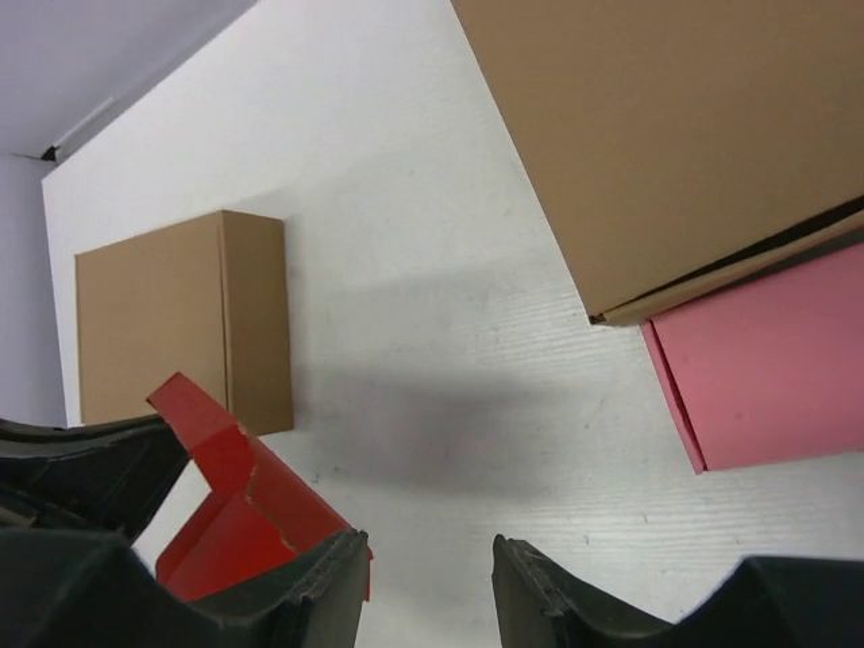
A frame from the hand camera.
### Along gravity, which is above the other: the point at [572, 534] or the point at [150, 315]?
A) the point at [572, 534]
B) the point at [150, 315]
B) the point at [150, 315]

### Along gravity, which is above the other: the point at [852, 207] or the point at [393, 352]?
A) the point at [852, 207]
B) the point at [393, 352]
A) the point at [852, 207]

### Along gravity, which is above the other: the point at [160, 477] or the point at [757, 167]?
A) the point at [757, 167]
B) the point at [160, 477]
B) the point at [160, 477]

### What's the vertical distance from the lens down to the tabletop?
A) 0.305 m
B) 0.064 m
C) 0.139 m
A) 0.305 m

